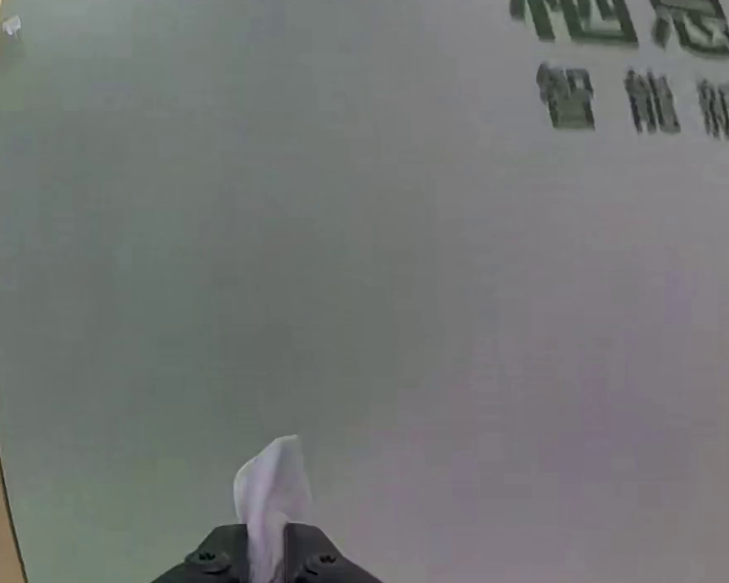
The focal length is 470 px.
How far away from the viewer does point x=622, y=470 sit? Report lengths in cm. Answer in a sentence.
Its depth is about 27.2 centimeters.
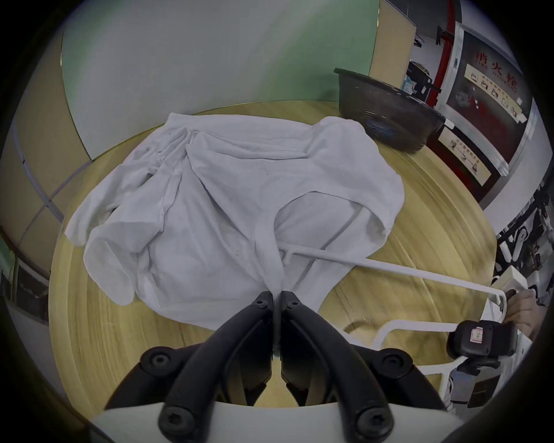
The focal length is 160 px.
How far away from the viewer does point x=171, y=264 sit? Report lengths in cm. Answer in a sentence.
Its depth is about 14.7 centimeters.
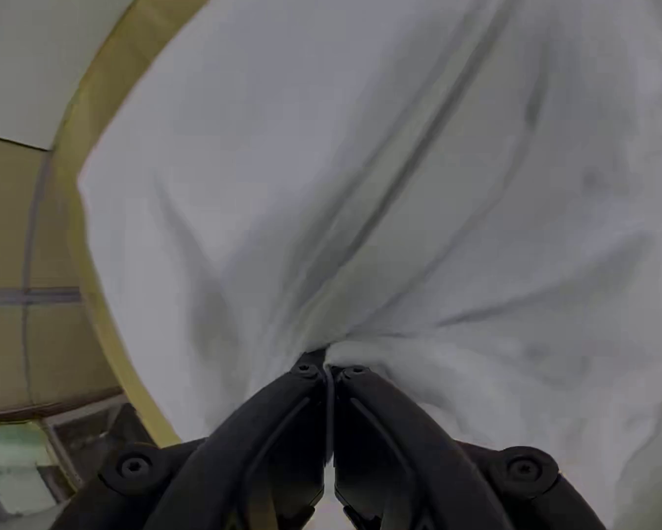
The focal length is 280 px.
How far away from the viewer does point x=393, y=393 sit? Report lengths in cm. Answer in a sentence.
Its depth is about 8.0 centimeters.
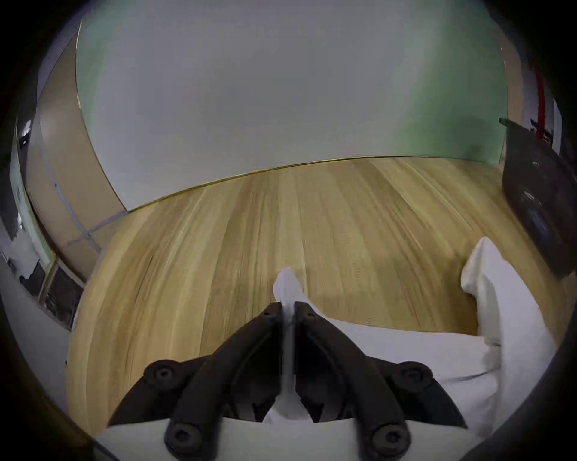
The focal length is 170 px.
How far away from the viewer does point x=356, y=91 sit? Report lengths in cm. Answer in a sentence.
Its depth is about 20.3 centimeters.
